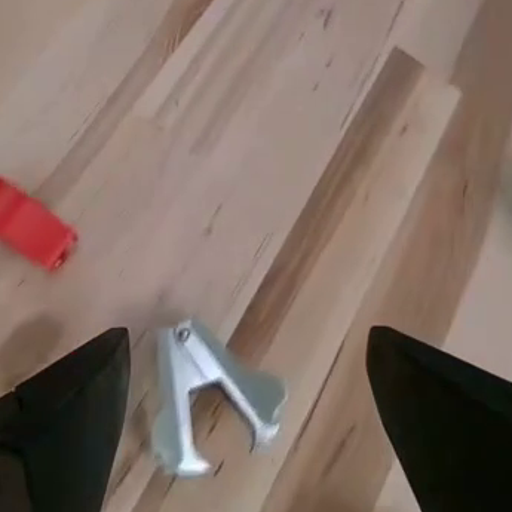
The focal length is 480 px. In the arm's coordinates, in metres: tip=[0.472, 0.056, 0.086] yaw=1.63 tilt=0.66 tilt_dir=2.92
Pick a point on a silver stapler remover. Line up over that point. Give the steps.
Silver stapler remover: at (190, 361)
Spot straight below the gripper: (197, 365)
Error right in the picture: about -0.002 m
Error up in the picture: about 0.001 m
Picture right, in the arm's axes = (cos(yaw), sin(yaw)) = (cos(1.63), sin(1.63)) = (-0.059, 0.998)
Picture up, in the arm's axes = (-sin(yaw), cos(yaw)) = (-0.998, -0.059)
Move = error right * picture right + error up * picture up = -0.002 * (-0.059, 0.998) + 0.001 * (-0.998, -0.059) = (-0.001, -0.002) m
New position = tip + move = (0.472, 0.056) + (-0.001, -0.002) = (0.471, 0.054) m
Distance to move = sqrt((-0.001)^2 + (-0.002)^2) = 0.002 m
Lined up already (within 0.02 m)? 0.002 < 0.02, so yes
